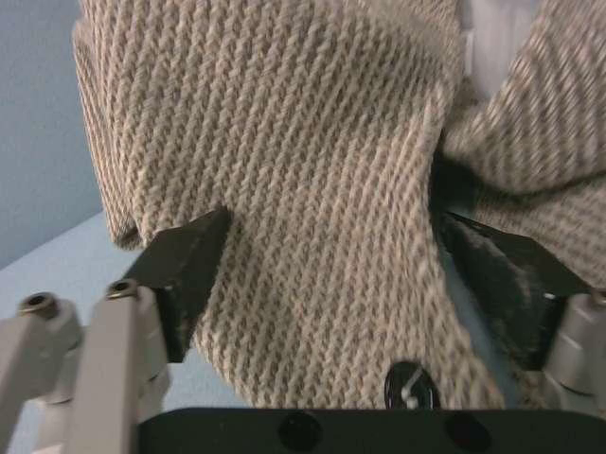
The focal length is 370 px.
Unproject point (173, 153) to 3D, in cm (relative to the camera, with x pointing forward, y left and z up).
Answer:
(13.5, 4.7, 2.8)

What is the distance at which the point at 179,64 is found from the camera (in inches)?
5.05

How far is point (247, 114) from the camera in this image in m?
0.135

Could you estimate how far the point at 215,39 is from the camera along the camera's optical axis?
127mm

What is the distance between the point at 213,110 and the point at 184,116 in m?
0.011

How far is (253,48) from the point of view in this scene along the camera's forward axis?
0.128m

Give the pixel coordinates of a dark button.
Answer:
(413, 385)

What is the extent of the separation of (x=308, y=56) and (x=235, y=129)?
0.118ft

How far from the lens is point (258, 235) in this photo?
14.0cm

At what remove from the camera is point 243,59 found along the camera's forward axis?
0.130m

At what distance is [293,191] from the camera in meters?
0.139

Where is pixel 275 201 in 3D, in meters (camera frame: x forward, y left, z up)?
(0.140, 0.011, 0.011)

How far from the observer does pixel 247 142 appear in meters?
0.138
